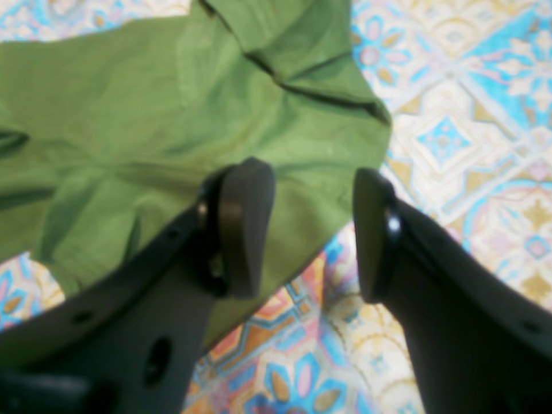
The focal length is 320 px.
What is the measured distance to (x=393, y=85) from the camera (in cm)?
22.3

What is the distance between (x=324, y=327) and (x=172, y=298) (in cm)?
14.0

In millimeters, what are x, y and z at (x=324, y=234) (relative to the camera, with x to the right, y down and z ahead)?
(32, 18, 206)

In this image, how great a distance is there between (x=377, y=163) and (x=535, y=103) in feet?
0.371

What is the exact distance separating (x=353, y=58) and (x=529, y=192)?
15.3 centimetres

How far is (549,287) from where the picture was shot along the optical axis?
169 mm

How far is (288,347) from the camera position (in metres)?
0.195

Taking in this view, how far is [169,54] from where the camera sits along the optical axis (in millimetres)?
265

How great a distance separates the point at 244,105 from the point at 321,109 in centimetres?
6.0

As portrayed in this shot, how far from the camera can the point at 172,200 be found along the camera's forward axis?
0.778ft

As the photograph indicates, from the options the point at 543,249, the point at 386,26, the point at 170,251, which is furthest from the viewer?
the point at 386,26

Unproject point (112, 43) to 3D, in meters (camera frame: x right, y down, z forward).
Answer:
(-0.140, -0.141, 0.284)

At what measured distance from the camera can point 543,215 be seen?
0.179m

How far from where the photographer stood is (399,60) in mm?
227

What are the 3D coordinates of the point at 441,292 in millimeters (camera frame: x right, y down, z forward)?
(37, 19, 66)

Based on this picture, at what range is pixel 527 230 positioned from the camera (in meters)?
0.180

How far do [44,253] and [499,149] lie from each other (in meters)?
0.335

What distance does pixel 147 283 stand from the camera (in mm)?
68

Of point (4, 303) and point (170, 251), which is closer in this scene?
point (170, 251)

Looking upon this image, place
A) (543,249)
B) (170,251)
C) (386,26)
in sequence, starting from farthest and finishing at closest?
(386,26) > (543,249) > (170,251)

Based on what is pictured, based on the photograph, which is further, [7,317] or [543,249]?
[7,317]

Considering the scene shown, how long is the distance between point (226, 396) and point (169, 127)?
19.1 centimetres
